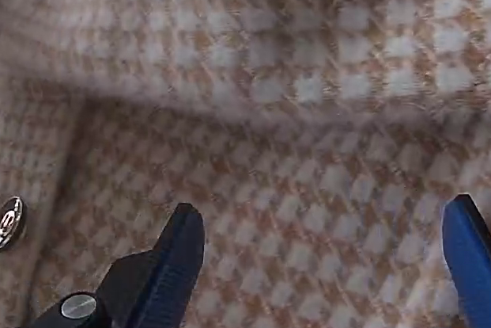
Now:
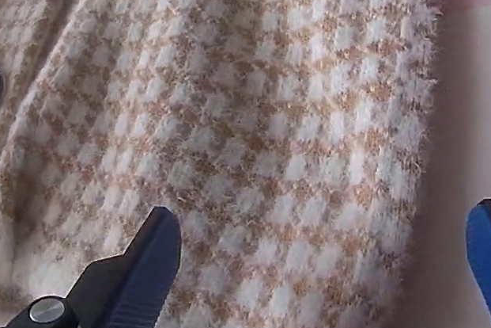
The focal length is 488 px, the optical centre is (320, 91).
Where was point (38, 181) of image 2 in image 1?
out of view
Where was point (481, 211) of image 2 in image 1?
on the gripper
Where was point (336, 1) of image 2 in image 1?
out of view
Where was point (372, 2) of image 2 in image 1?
out of view
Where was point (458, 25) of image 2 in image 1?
out of view
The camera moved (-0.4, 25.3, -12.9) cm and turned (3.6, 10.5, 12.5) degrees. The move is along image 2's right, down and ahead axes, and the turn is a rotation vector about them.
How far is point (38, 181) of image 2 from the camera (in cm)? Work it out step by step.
Same point in image 1: out of view, so can't triangulate
Estimated depth ≈ 15.8 cm
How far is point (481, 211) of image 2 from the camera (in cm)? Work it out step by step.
Same point in image 1: it moves with the camera, so can't triangulate
Estimated depth ≈ 10.4 cm
